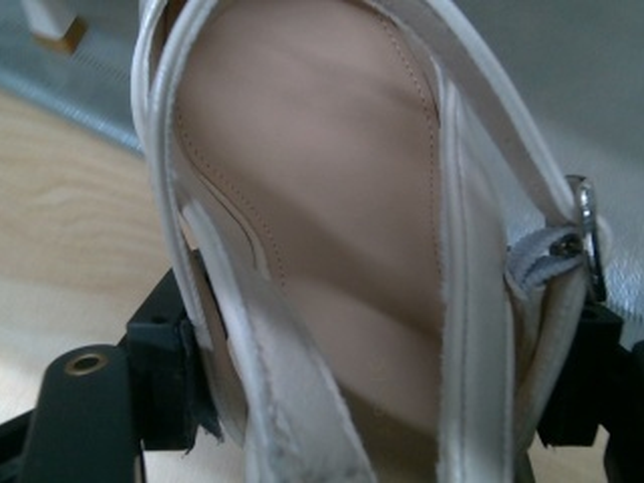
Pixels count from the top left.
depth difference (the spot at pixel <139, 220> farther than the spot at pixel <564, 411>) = 8.7 centimetres
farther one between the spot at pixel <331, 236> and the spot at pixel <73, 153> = The spot at pixel <73, 153>
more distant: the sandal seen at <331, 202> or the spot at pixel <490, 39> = The spot at pixel <490, 39>
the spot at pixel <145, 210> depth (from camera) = 16.2 centimetres
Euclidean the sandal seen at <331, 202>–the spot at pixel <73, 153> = 11.9 centimetres
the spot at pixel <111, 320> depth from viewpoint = 15.2 centimetres
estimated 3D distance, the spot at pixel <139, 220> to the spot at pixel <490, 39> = 16.2 centimetres
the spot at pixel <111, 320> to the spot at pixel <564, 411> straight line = 13.8 centimetres
